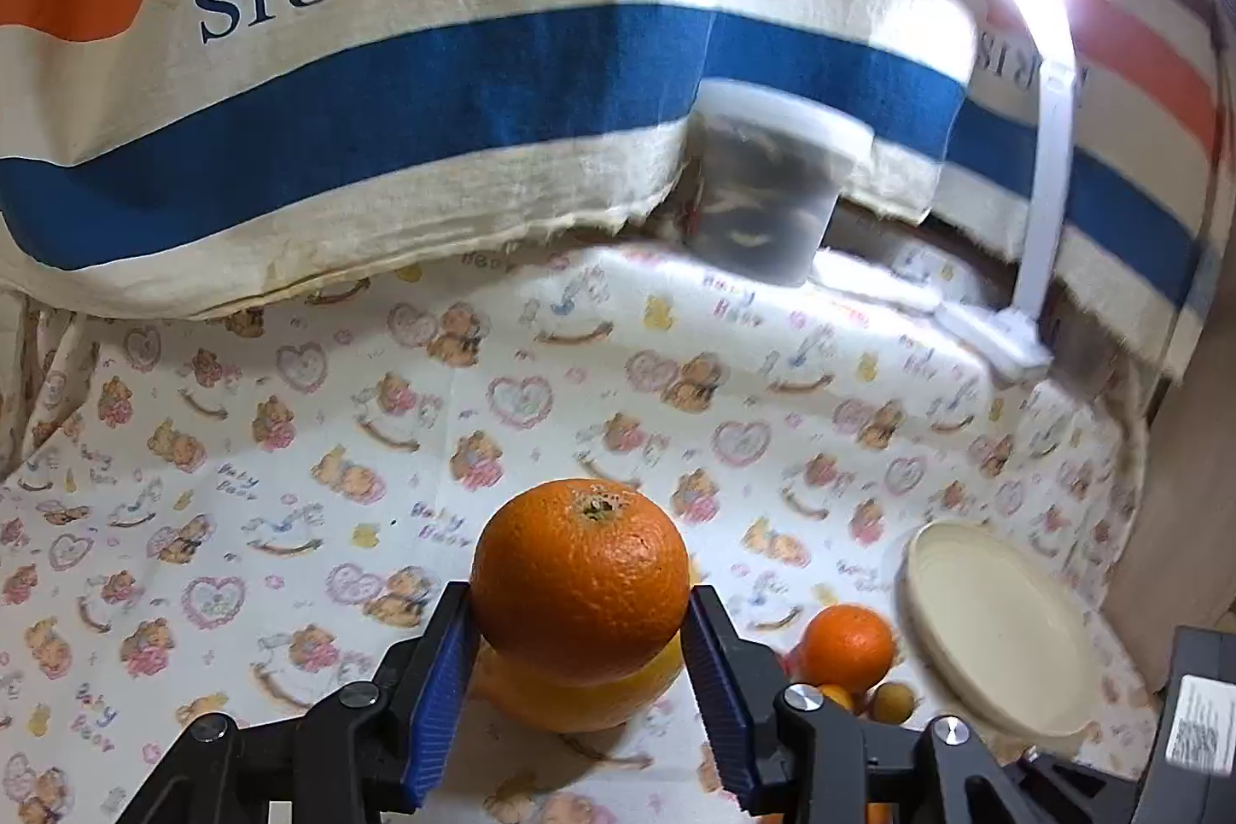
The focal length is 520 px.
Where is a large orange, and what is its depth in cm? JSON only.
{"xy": [580, 581], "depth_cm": 9.5}
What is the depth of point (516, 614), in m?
0.098
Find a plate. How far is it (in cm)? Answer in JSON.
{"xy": [997, 623], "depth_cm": 26.4}
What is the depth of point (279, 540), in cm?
24.3
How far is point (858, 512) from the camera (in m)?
0.323
